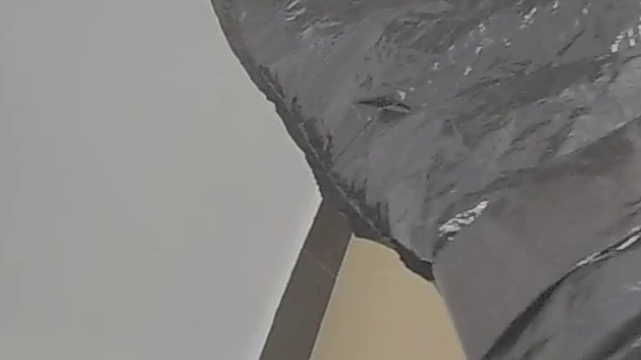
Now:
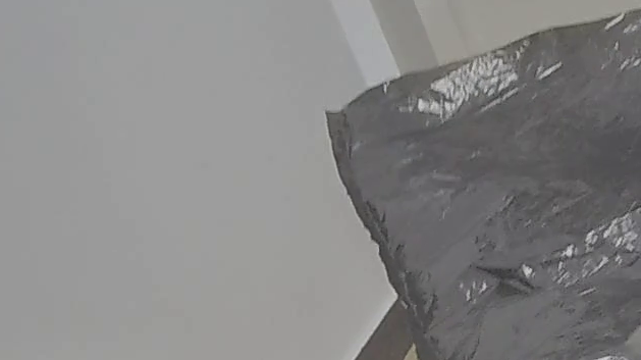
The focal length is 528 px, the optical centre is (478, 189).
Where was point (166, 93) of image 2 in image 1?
[56, 21]
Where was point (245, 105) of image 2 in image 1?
[138, 12]
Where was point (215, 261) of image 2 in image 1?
[148, 172]
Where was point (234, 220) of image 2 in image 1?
[157, 128]
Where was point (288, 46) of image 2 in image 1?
out of view
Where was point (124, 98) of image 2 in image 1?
[16, 38]
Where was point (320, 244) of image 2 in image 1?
[247, 130]
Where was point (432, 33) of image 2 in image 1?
out of view
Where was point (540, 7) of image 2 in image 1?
out of view
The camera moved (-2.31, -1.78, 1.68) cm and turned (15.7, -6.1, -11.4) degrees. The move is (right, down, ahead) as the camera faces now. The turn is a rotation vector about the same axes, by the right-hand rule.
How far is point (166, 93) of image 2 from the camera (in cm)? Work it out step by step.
In image 1: (56, 21)
Lens distortion: too large to triangulate
Estimated depth ≈ 55.7 cm
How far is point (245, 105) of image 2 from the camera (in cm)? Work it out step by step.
In image 1: (138, 12)
Lens distortion: too large to triangulate
Estimated depth ≈ 66.0 cm
